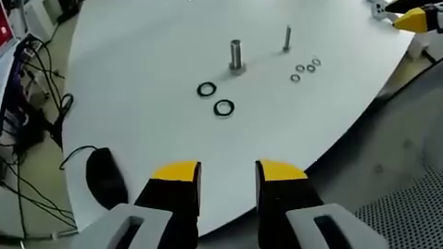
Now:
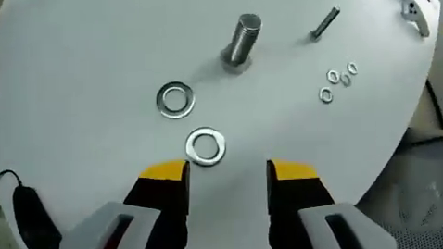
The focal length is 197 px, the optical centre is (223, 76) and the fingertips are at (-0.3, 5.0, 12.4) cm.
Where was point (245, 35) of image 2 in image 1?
[236, 51]
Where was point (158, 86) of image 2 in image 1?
[196, 86]
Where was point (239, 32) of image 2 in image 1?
[233, 50]
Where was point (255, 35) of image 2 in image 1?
[239, 49]
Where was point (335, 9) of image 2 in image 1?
[289, 27]
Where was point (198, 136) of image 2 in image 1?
[221, 104]
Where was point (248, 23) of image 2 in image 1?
[235, 44]
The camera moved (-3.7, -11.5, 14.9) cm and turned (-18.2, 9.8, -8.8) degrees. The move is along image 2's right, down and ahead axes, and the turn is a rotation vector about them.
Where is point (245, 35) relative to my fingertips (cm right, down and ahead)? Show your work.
Same point in image 1: (236, 51)
Lens distortion: small
Without the rotation = (236, 51) rotated by (18.2, -9.8, 8.8) degrees = (211, -18)
Parallax in y = -18 - 35 = -53 px
Pixels from centre = -18 - 76 = -94 px
Depth = (focal length * move down - pixels from centre * move ahead) / parallax = (197 * (-11.5) - (-94) * 14.9) / (-53) = (-2265.5 - (-1400.6)) / (-53) = -864.9 / (-53) = 16.3 cm
Right of the camera = (x - centre x) * depth / focal length = (245 - 223) * 16.3 / 197 = 1.8 cm
Down from the camera = (y - centre y) * depth / focal length = (35 - 76) * 16.3 / 197 = -3.4 cm
From the fingertips = (right, down, depth) - fingertips = (1.8, -3.4, 16.3) - (-0.3, 5.0, 12.4) = (2.1, -8.4, 3.9) cm
Between the fingers? no
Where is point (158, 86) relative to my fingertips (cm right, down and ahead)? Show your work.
Same point in image 1: (196, 86)
Lens distortion: small
Without the rotation = (196, 86) rotated by (18.2, -9.8, 8.8) degrees = (162, 14)
Parallax in y = 14 - 86 = -72 px
Pixels from centre = 14 - 76 = -62 px
Depth = (focal length * move down - pixels from centre * move ahead) / parallax = (197 * (-11.5) - (-62) * 14.9) / (-72) = (-2265.5 - (-923.8)) / (-72) = -1341.7 / (-72) = 18.6 cm
Right of the camera: about -6.5 cm
Down from the camera: about 1.0 cm
From the fingertips = (right, down, depth) - fingertips = (-6.5, 1.0, 18.6) - (-0.3, 5.0, 12.4) = (-6.2, -4.0, 6.2) cm
Between the fingers? no
